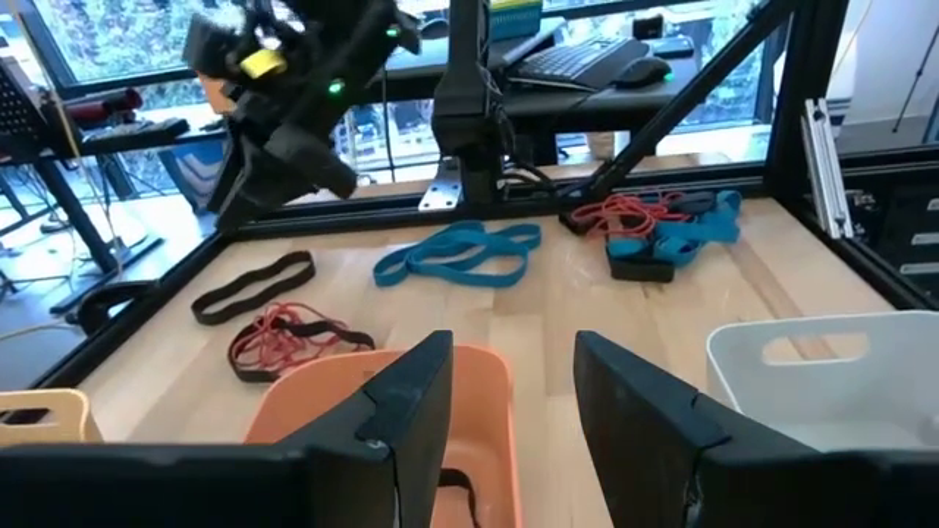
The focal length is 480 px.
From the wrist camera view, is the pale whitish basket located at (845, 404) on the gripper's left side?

no

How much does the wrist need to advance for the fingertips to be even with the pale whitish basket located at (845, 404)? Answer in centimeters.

14.4cm

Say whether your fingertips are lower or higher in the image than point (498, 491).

higher

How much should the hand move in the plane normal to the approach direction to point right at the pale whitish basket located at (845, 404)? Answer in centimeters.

21.5cm right, then 11.9cm down

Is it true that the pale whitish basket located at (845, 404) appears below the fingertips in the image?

yes

